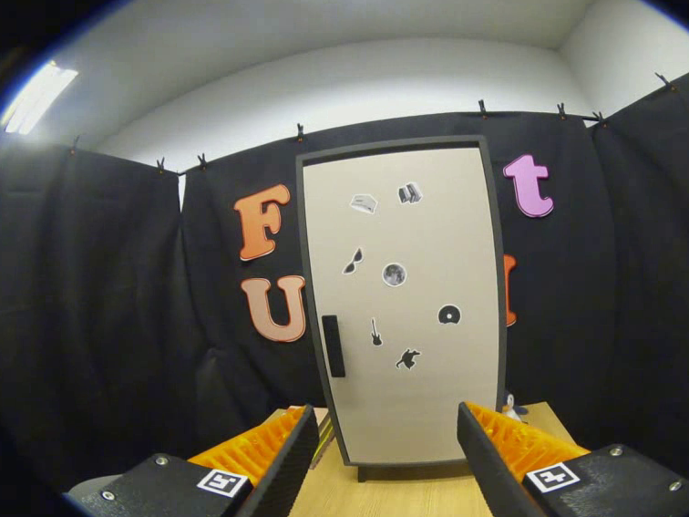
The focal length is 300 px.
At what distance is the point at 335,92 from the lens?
4.311ft

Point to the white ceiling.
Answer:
(417,0)

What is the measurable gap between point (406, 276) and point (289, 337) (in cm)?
75.6

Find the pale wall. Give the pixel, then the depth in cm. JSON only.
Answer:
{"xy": [363, 82], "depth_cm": 129.0}

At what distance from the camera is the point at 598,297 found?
837 mm

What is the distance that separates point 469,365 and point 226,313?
104.0cm

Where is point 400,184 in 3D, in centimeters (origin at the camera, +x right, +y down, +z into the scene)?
(10.0, -15.8, 53.2)

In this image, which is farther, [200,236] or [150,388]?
[200,236]

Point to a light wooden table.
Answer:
(399, 515)

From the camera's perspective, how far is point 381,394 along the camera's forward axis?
0.539 meters

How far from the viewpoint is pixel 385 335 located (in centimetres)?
53.5

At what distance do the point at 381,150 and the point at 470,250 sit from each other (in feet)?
0.908

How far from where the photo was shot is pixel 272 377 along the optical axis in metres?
1.151

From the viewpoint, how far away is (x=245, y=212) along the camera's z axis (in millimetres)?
1203

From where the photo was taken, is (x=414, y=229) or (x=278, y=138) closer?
(x=414, y=229)

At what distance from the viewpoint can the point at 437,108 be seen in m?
1.191

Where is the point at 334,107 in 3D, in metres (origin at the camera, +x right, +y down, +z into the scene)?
(-0.076, -0.859, 1.306)

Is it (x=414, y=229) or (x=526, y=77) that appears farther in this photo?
(x=526, y=77)

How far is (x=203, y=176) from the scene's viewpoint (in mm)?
1302

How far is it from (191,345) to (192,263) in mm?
404
